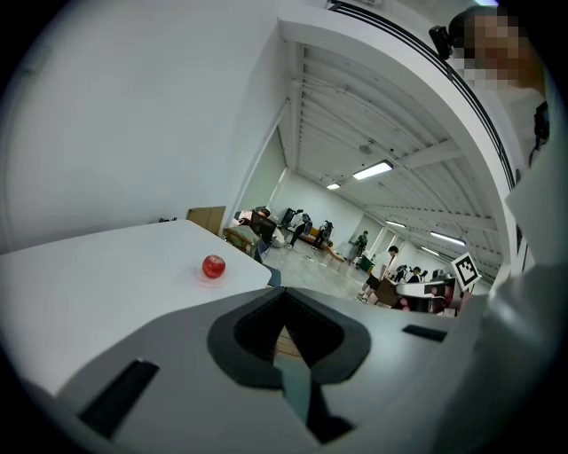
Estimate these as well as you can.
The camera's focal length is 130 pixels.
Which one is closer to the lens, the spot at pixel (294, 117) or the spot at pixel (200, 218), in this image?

the spot at pixel (200, 218)

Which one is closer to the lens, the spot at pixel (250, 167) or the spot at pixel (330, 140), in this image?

the spot at pixel (250, 167)

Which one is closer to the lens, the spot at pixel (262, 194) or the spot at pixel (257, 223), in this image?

the spot at pixel (257, 223)

